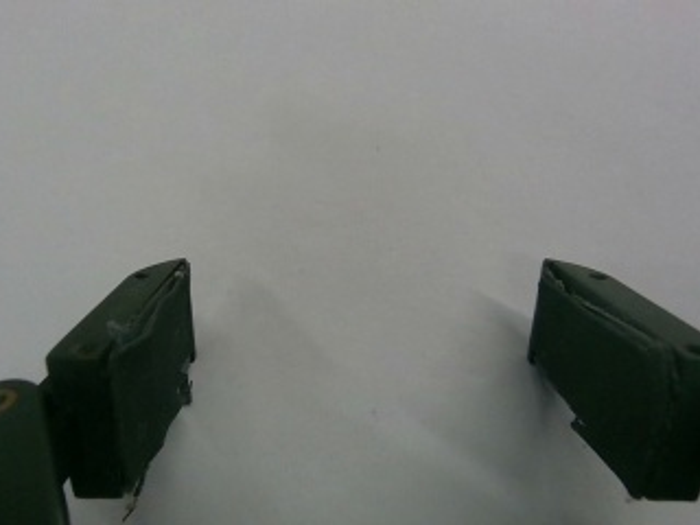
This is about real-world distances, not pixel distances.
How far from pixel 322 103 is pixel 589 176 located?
7.8 centimetres

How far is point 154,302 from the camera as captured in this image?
0.234ft

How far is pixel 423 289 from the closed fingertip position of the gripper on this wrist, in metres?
0.01

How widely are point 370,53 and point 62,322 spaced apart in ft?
0.40

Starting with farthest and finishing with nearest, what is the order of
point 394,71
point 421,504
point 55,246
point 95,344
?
point 394,71, point 55,246, point 421,504, point 95,344

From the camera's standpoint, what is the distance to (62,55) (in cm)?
14.6

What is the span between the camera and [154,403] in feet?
0.23

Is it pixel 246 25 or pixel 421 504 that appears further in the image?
pixel 246 25

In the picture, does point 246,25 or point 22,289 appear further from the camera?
point 246,25

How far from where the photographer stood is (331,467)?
9.5 cm

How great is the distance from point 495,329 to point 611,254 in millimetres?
38

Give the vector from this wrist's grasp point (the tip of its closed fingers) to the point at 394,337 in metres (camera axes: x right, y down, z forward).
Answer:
(0.008, 0.009, -0.004)

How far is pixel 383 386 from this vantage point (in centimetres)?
10.4

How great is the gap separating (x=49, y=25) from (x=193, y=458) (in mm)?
151

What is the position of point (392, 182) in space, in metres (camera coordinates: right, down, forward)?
(0.011, -0.022, 0.129)

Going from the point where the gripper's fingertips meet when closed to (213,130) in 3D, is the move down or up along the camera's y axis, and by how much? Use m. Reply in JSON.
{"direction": "up", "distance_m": 0.047}

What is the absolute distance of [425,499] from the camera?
0.09m

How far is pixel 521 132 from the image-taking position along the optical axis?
14.1cm

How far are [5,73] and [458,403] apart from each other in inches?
6.43

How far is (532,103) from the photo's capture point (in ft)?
0.48

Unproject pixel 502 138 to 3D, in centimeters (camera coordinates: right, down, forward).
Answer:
(4.4, -3.6, 13.9)

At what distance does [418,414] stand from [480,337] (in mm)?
23

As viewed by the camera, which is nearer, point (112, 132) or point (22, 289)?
point (22, 289)

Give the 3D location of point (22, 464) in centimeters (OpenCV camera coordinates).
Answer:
(-3.4, 2.1, 4.7)

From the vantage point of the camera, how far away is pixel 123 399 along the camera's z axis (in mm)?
60

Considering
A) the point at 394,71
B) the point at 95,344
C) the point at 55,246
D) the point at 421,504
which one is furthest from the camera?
the point at 394,71

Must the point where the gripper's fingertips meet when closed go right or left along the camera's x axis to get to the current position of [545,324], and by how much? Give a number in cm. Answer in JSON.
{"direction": "right", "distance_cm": 3.4}
